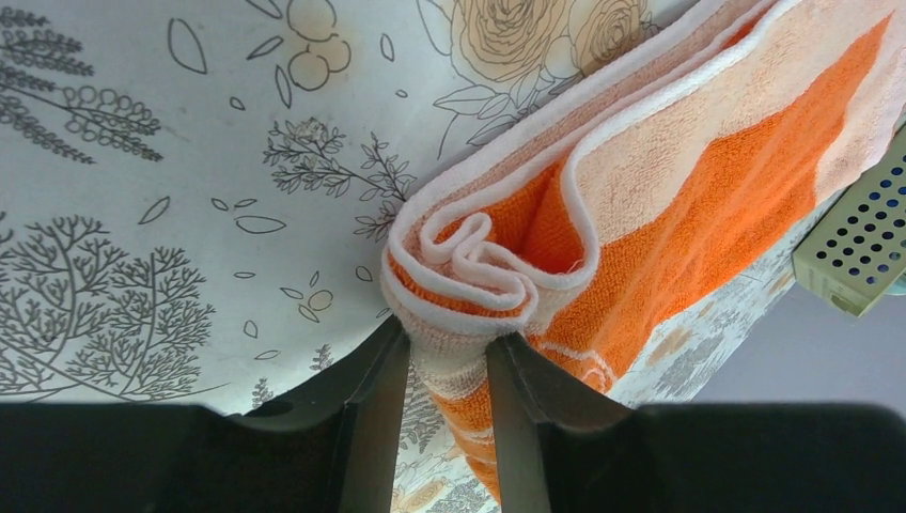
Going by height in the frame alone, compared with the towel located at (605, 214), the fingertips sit lower.
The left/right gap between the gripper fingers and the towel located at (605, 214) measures 5.4 cm right.
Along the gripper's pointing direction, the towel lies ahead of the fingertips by 3.3 cm.
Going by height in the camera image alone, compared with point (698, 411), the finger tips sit higher.
